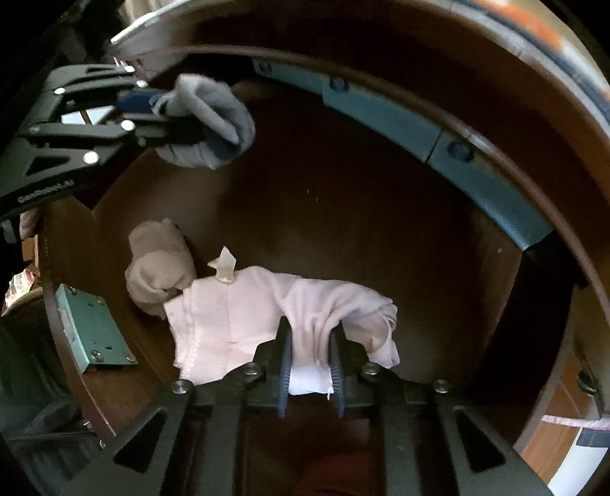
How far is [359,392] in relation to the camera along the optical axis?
0.230 feet

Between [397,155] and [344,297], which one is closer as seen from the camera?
[344,297]

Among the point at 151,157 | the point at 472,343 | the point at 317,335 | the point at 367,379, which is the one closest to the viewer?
the point at 367,379

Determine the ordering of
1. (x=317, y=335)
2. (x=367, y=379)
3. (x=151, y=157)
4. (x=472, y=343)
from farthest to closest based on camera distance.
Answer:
(x=151, y=157) > (x=472, y=343) > (x=317, y=335) > (x=367, y=379)

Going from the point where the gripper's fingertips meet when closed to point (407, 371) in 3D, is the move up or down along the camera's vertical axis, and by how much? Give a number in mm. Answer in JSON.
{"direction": "down", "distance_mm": 52}

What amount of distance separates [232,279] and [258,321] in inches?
1.23

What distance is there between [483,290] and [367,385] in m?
0.18

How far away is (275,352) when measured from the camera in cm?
9.4

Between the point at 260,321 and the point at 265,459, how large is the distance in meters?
0.14

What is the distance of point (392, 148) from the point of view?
0.717 ft

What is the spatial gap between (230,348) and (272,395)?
0.225 ft

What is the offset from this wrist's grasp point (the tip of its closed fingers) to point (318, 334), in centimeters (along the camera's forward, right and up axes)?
(-1.3, 0.5, 0.1)

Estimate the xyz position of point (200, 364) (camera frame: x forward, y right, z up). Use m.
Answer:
(0.121, -0.063, -0.059)

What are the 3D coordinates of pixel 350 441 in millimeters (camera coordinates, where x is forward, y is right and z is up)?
(154, 37, -148)

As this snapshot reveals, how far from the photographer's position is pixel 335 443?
0.506 ft

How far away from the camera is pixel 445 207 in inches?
7.87

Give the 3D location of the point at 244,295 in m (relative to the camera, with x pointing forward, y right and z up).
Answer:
(0.137, -0.037, -0.019)

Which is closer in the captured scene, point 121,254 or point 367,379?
point 367,379

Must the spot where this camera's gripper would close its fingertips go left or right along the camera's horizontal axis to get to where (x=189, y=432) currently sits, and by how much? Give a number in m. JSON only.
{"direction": "left", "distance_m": 0.038}

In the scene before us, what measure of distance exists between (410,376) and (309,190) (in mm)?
189

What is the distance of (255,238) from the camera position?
20.3cm

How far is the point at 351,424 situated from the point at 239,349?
0.377ft

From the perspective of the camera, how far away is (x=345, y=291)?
124 millimetres

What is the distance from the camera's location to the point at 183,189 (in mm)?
221

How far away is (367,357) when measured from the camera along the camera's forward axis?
3.50 inches

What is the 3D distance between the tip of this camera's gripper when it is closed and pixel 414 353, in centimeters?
10.5

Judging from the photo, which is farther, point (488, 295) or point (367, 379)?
point (488, 295)
